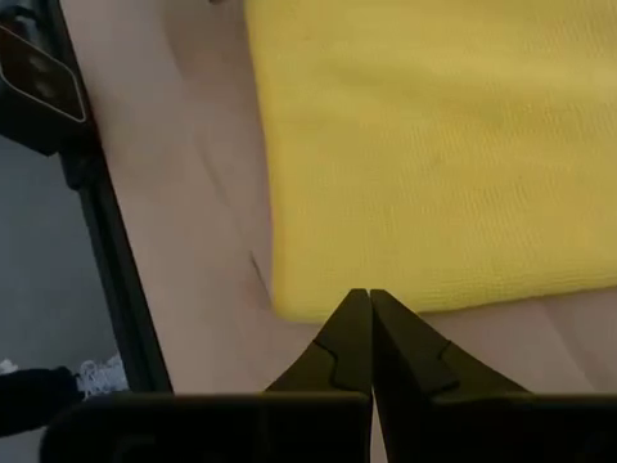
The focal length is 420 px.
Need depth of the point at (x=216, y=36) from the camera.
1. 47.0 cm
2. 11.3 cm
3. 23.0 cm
3
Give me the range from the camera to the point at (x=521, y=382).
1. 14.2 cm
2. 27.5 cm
1
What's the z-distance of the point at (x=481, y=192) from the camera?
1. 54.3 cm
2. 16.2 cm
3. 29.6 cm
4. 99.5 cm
2
